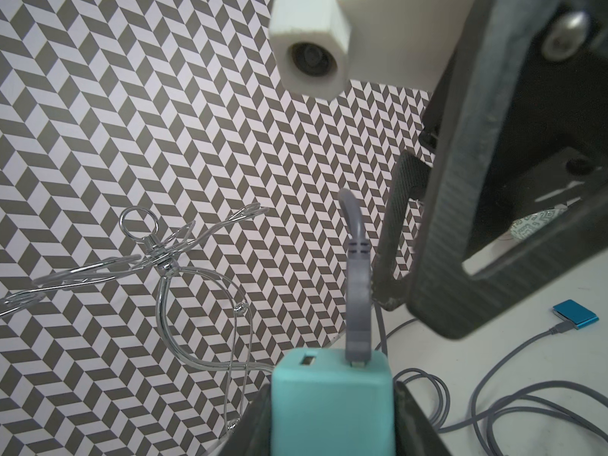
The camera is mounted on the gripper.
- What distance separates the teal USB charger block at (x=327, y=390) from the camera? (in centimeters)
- ~7.1 cm
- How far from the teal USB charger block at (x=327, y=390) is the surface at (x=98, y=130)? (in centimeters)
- ~47.0 cm
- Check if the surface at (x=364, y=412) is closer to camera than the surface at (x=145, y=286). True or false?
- true
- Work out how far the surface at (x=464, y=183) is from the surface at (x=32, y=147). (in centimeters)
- ~50.6 cm
